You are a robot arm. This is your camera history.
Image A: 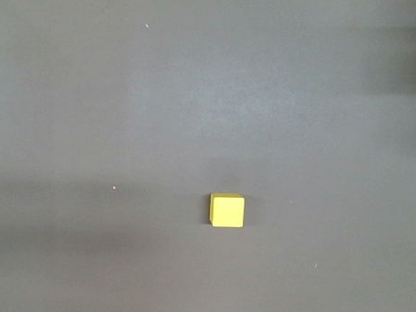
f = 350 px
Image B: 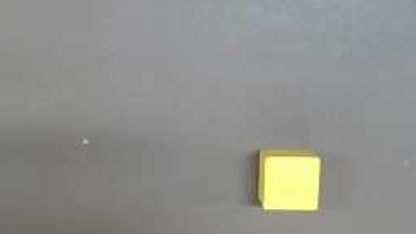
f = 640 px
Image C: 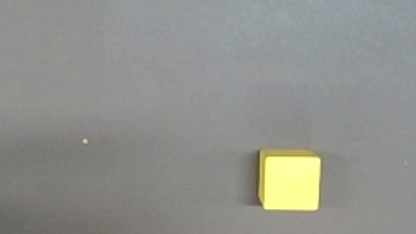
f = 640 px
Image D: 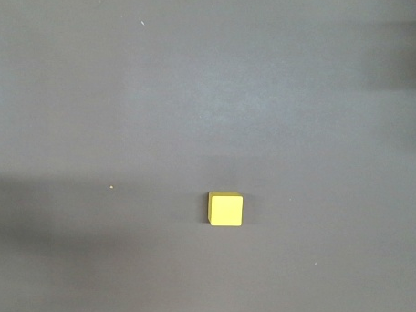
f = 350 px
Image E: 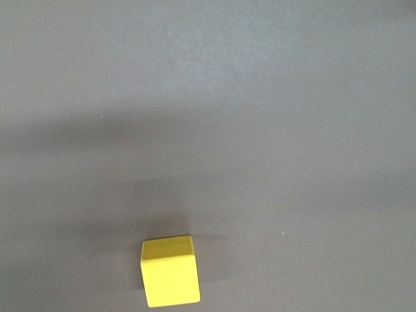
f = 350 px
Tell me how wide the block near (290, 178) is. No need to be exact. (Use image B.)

0.06 m

